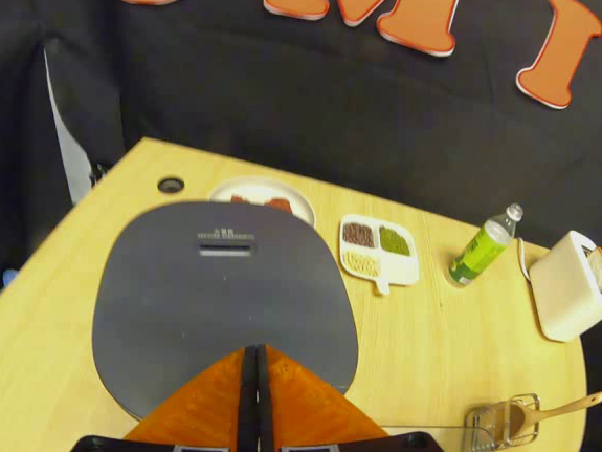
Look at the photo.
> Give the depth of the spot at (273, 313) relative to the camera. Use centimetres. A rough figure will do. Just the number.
27
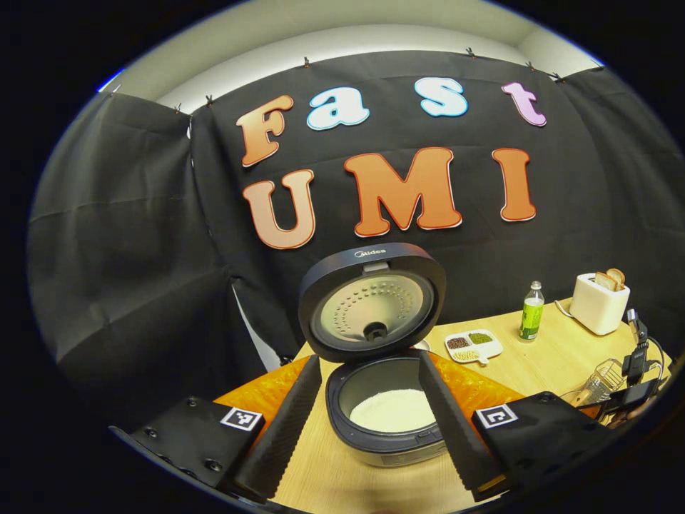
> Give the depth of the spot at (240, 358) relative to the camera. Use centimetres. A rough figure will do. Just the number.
96
